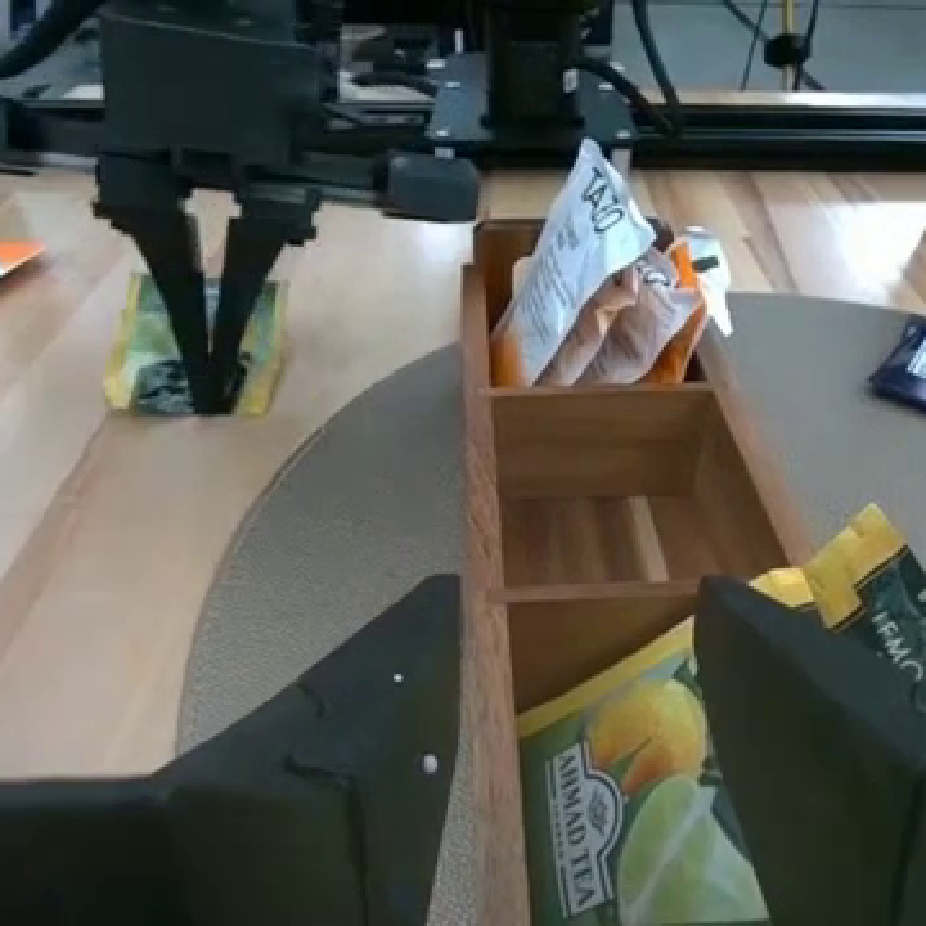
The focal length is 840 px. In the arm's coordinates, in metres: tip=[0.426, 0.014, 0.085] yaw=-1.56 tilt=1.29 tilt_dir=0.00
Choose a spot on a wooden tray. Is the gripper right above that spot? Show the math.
Wooden tray: pixel (600, 477)
Where the gripper would land: (563, 894)
Offset right in the picture ≈ 0.018 m
Offset up in the picture ≈ 0.128 m
Picture right, in the arm's axes = (cos(yaw), sin(yaw)) = (cos(-1.56), sin(-1.56)) = (0.011, -1.000)
Picture up, in the arm's axes = (-sin(yaw), cos(yaw)) = (1.000, 0.011)
Move = offset right × picture right + offset up × picture up = 0.018 × (0.011, -1.000) + 0.128 × (1.000, 0.011) = (0.128, -0.017) m
Goal = tip + move = (0.426, 0.014) + (0.128, -0.017) = (0.554, -0.003) m
Distance to move = √(0.128² + (-0.017)²) = 0.129 m
Lined up (within 0.02 m)? 0.129 ≥ 0.02, so no
